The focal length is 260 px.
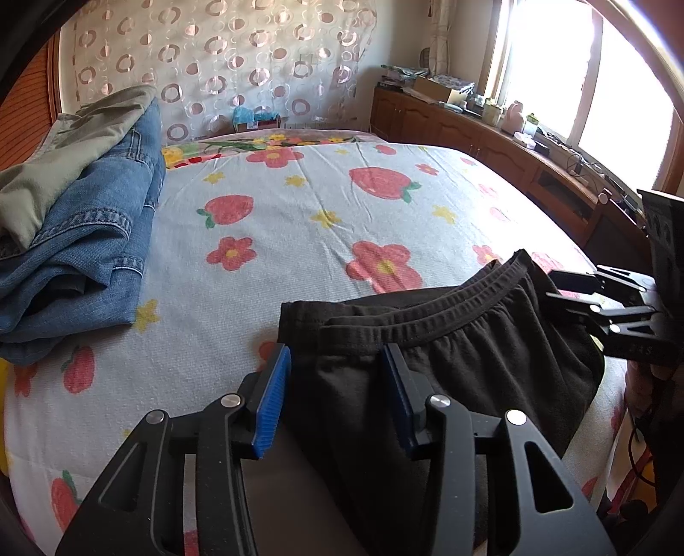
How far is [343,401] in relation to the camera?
105 millimetres

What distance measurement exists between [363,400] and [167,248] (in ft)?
0.56

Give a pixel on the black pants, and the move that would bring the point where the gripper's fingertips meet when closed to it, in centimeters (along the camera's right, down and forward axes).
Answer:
(449, 364), offset (5.8, 0.3, -0.8)

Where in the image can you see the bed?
(299, 223)

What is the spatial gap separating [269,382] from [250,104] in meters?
1.94

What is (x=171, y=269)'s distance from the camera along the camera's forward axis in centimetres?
15.5

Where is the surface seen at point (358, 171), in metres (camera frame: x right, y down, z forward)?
(0.025, -0.130, 0.272)

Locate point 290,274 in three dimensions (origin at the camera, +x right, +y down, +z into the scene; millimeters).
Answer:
(-28, -9, 165)

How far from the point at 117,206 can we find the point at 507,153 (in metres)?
1.49

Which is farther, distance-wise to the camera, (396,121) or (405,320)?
(396,121)

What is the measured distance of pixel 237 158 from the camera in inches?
10.60

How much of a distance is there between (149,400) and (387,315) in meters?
0.13

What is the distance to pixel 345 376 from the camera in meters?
0.11

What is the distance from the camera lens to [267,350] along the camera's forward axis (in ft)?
0.42

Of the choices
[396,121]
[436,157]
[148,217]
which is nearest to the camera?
[148,217]

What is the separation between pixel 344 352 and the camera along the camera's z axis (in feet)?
0.39

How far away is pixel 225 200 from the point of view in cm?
21.0

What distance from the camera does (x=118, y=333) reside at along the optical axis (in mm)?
118

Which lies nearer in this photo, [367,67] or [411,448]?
[411,448]
